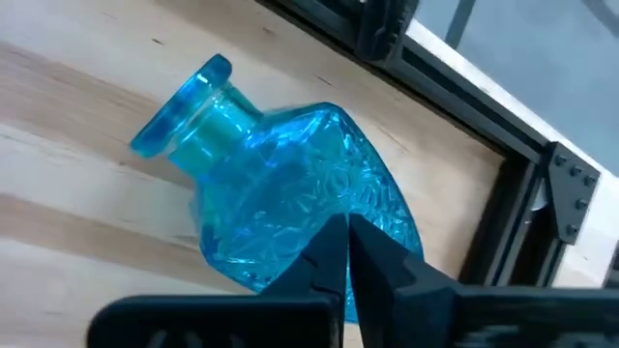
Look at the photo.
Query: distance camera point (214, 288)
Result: 16 cm
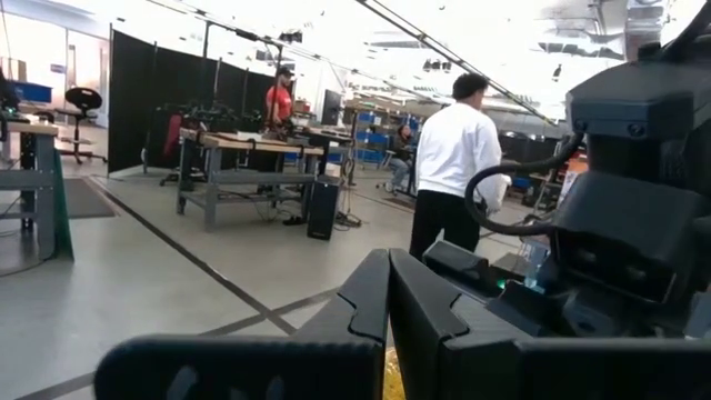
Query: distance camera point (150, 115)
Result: 453 cm
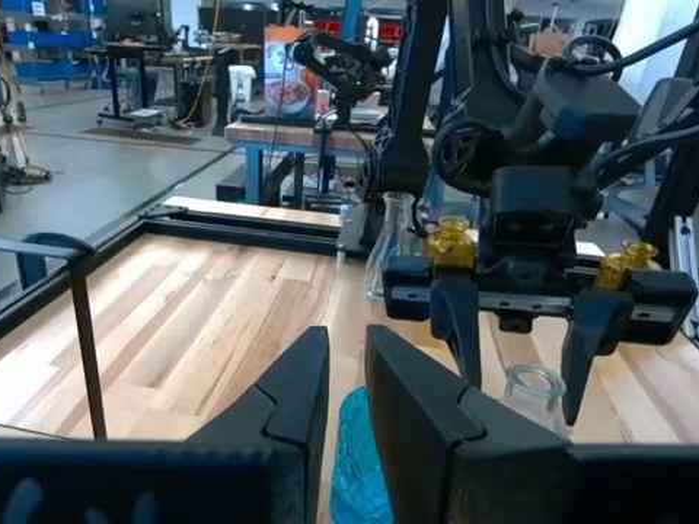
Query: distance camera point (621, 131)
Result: 31 cm
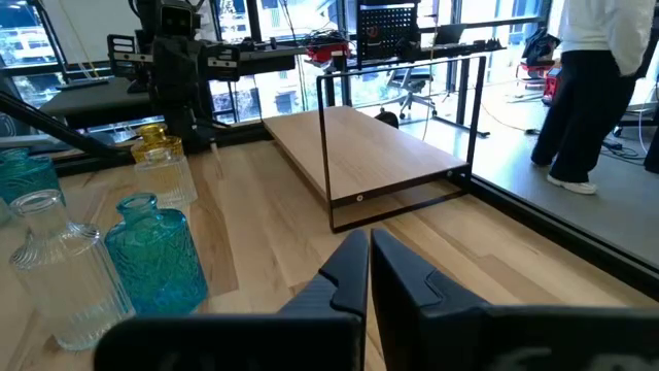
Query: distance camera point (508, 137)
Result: 306 cm
